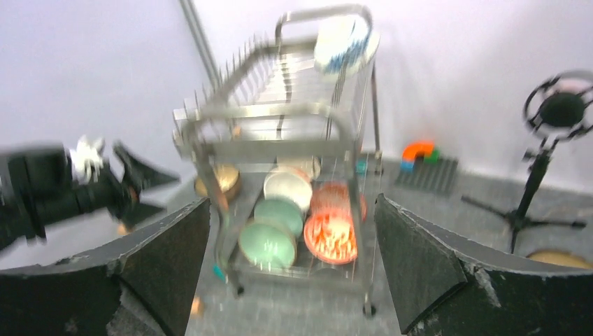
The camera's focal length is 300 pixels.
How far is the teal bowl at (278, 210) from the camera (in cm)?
60.6
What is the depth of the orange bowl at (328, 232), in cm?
57.3
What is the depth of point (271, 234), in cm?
58.8
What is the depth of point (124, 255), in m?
0.078
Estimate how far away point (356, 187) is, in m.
0.345
